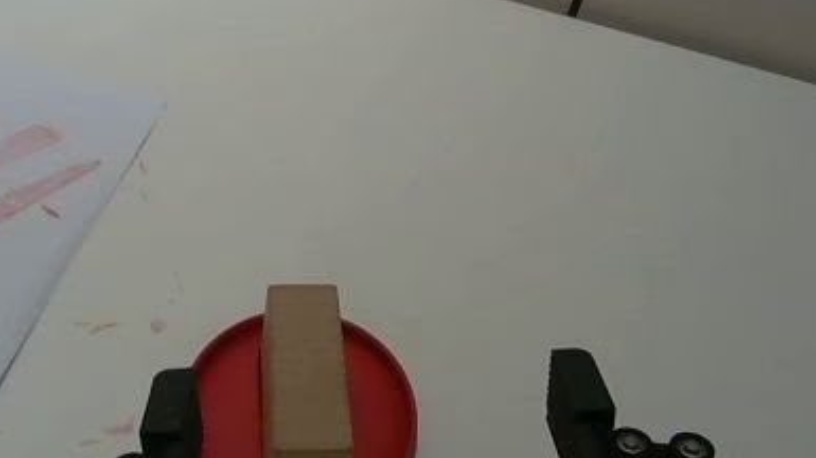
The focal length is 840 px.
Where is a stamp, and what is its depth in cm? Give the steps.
Location: (306, 391)
Opposite edges: (261, 395), (346, 393)
Span in pixels = √((346 - 261)² + (395 - 393)²) = 85 px
Real span ≈ 2.0 cm
Distance = focal length · real span / span in pixels = 840 · 2.0 / 85 = 19.8 cm
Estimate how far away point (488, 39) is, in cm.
36.6
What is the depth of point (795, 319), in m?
0.29
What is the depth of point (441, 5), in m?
0.38
